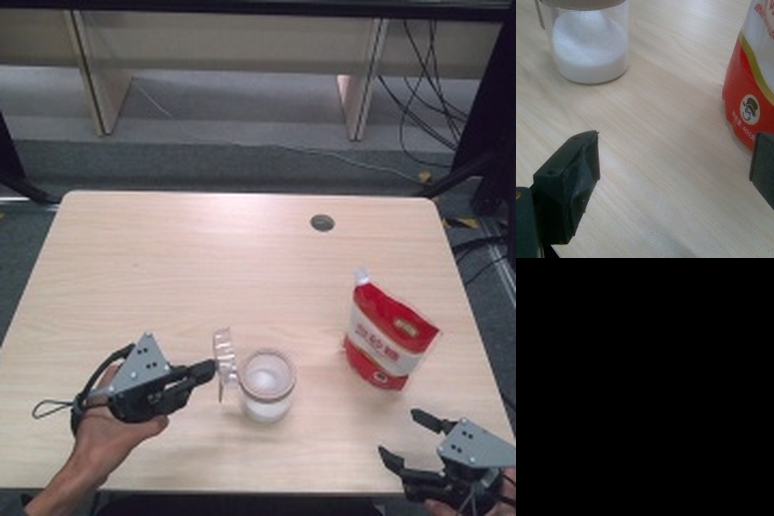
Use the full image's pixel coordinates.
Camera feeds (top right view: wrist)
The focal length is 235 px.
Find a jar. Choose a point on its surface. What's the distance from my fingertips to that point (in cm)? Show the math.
Where the fingertips would meet: pixel (671, 142), depth: about 11.2 cm
Jar: pixel (588, 45), depth: about 21.0 cm
Forward = object depth - fingertip depth = 21.0 - 11.2 = 9.8 cm
Right of the fingertips: about -6.7 cm
Down from the fingertips: about -8.2 cm
Total distance = sqrt(forward^2 + right^2 + down^2) = sqrt(9.8^2 + (-6.7)^2 + (-8.2)^2) = 14.4 cm
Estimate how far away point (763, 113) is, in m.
0.161
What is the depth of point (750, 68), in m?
0.169
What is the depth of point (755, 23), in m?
0.166
